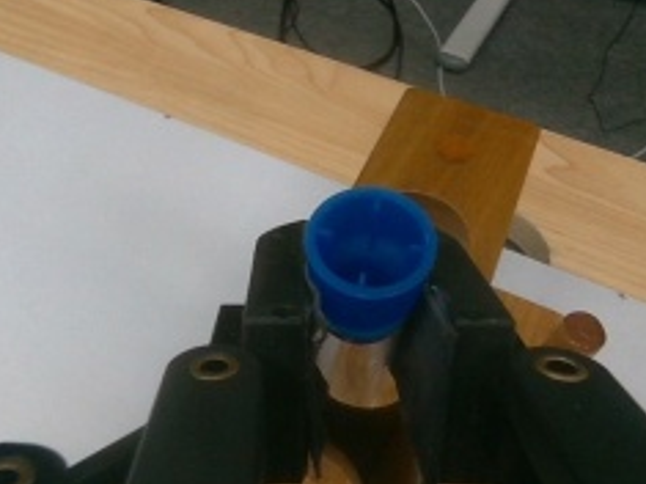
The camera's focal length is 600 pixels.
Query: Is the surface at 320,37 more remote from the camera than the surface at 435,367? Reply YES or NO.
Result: YES
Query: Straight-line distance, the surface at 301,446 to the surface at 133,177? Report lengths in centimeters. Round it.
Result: 19 centimeters
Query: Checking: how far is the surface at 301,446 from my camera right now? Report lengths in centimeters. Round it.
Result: 8 centimeters
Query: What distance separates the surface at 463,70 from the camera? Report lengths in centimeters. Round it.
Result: 131 centimeters
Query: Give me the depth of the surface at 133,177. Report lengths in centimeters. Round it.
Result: 25 centimeters
